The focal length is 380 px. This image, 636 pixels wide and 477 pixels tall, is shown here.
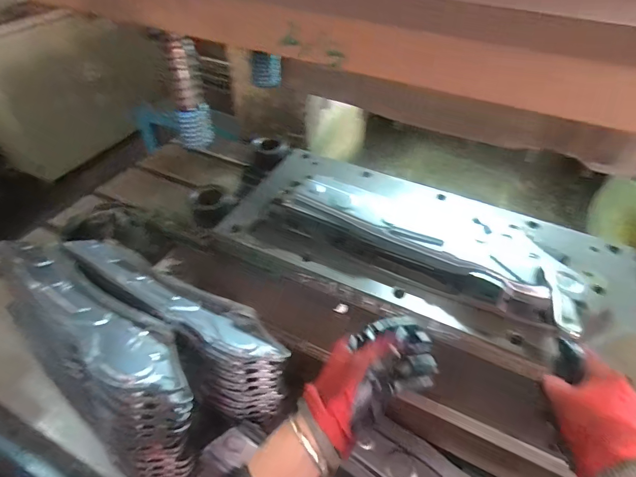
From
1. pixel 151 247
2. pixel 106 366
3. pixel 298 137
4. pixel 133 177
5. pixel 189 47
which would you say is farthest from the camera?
pixel 133 177

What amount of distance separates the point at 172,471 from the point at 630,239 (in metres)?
1.196

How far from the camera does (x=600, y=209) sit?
4.129 feet

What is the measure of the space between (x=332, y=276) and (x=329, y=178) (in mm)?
201

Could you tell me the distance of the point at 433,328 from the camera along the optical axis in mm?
538

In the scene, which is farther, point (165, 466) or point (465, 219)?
point (465, 219)

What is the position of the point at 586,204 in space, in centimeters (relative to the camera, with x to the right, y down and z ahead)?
(93.6, -11.9, 133.7)

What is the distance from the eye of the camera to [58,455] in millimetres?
1050

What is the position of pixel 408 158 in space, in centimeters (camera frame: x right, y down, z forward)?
(36.6, -32.3, 155.0)

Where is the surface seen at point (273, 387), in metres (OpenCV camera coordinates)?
(-0.061, 0.204, 0.524)

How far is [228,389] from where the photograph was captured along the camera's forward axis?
516mm

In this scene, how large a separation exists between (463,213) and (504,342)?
0.235 metres

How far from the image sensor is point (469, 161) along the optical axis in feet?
4.992

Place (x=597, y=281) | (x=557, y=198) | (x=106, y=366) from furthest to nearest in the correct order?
1. (x=557, y=198)
2. (x=597, y=281)
3. (x=106, y=366)

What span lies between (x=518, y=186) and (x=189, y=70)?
135.4 cm

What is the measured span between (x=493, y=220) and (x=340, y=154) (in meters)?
0.820

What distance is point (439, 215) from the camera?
64.1 centimetres

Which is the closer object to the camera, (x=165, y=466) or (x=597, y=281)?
(x=165, y=466)

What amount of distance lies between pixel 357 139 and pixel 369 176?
788 mm

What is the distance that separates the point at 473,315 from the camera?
0.531m

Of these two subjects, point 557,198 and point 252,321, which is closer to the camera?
point 252,321

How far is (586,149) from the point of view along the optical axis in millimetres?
389

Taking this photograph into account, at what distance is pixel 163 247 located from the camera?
0.876 meters
